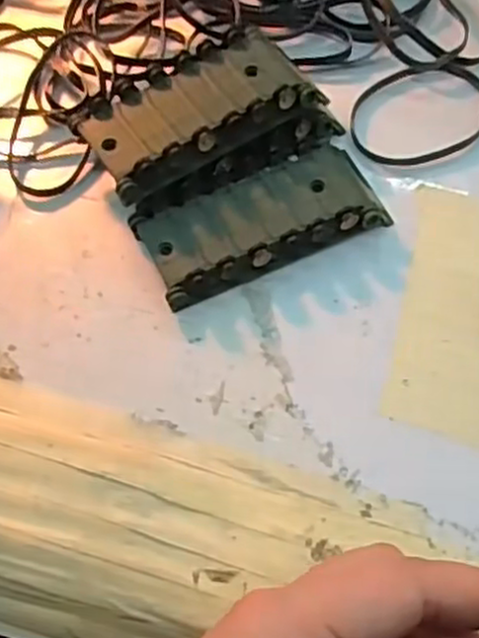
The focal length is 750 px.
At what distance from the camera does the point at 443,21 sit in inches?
14.36

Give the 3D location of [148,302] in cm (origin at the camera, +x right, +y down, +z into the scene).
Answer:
(-3.5, -0.6, 29.2)

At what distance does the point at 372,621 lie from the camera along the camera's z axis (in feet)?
0.575

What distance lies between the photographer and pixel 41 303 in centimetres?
29.1

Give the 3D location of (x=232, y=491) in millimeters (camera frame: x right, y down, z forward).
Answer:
(-2, 59, 252)

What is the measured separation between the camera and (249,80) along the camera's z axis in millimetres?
306

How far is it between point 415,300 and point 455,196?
56 millimetres

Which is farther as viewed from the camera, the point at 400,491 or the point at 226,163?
the point at 226,163

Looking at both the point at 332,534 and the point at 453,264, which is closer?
the point at 332,534

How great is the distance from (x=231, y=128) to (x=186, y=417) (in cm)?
11.3

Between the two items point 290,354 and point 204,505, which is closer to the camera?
point 204,505

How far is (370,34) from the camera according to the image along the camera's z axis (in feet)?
1.149

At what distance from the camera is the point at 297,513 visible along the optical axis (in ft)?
0.817

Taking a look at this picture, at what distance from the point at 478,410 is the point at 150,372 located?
121 millimetres

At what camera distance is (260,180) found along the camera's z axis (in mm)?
303

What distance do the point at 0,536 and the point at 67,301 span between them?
0.092 metres

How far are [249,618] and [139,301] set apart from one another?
0.147 meters

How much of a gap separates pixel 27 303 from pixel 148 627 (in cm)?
13.0

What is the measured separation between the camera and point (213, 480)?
253mm

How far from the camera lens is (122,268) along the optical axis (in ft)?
0.982

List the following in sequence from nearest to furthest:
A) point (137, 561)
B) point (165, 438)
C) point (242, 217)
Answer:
point (137, 561), point (165, 438), point (242, 217)

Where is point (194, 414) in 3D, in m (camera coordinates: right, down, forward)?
(-0.016, 0.034, 0.268)

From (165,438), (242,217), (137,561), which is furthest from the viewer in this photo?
(242,217)
